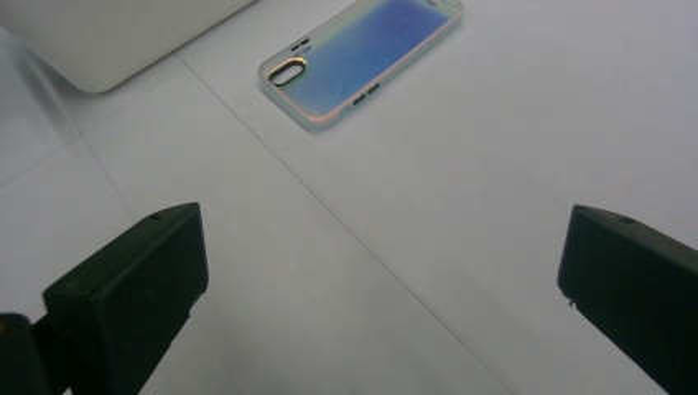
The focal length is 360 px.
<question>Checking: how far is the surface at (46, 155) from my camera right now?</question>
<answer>25.7 cm</answer>
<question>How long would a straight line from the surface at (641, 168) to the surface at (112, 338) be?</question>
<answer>24.2 cm</answer>
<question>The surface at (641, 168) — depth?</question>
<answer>19.3 cm</answer>
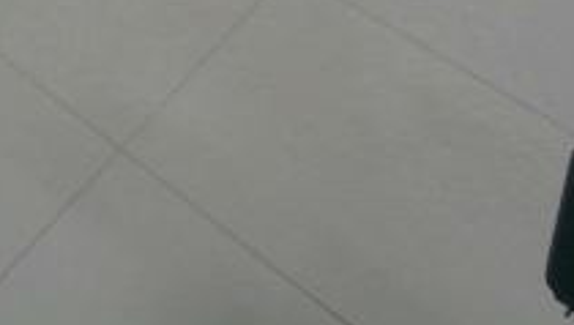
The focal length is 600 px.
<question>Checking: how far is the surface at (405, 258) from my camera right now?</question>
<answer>18.4 cm</answer>
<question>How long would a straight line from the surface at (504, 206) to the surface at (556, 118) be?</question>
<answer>3.7 cm</answer>
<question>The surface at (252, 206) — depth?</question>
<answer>18.6 cm</answer>
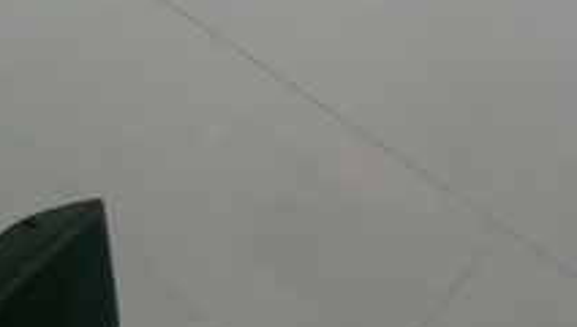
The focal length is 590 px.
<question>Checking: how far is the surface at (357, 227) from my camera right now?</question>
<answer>21.1 cm</answer>
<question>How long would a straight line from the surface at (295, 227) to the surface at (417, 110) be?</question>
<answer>6.8 cm</answer>
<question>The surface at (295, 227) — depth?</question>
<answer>21.6 cm</answer>
